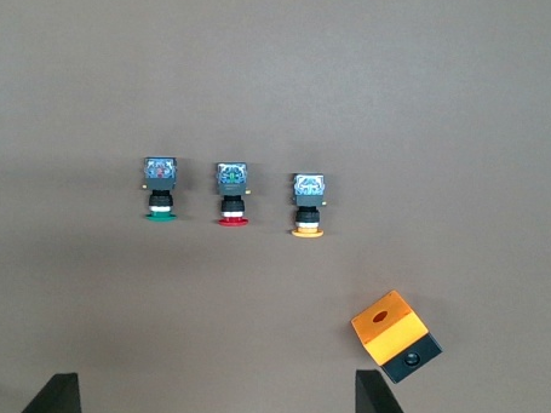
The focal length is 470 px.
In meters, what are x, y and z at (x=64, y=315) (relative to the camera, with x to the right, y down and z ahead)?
(-0.279, 0.145, 0.602)

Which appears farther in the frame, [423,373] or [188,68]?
[423,373]

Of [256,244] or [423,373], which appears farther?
[423,373]

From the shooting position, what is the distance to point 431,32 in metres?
0.564

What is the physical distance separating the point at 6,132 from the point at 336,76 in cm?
40.9

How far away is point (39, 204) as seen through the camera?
22.64 inches

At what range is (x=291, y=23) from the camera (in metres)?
0.553

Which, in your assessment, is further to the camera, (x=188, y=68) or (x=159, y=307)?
(x=159, y=307)

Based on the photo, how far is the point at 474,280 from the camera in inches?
24.55

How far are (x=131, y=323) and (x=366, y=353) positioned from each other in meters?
0.316

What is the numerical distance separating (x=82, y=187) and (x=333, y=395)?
0.433 meters

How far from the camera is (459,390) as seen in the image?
65.1 cm

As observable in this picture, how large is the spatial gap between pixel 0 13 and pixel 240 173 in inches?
13.41

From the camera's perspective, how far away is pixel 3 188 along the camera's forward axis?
0.569 meters

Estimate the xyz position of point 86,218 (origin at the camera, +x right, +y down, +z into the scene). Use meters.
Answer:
(-0.240, 0.015, 0.582)

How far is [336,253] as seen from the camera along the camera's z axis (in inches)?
23.92

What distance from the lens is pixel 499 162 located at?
0.597 m

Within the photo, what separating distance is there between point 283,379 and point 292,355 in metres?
0.037

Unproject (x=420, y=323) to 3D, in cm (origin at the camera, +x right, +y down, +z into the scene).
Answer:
(16.8, 13.7, 55.3)

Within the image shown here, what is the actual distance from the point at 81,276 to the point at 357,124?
0.401 metres

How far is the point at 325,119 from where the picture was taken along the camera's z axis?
0.576m
